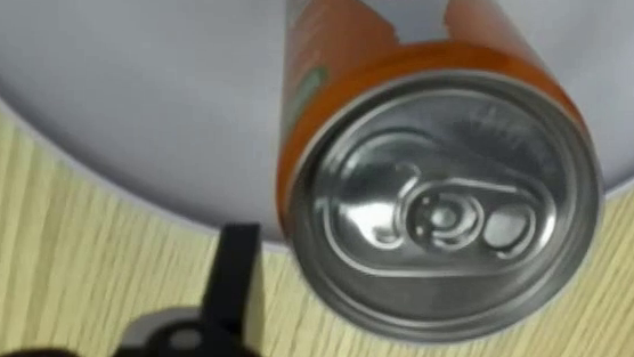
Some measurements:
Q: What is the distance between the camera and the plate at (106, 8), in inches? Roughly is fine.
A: 9 inches
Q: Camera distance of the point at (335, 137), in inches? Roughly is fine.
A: 5 inches
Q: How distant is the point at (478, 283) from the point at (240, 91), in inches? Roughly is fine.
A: 4 inches
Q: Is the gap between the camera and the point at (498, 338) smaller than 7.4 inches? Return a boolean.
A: false
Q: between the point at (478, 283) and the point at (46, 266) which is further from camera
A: the point at (46, 266)
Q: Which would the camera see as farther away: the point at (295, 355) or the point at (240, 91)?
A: the point at (295, 355)
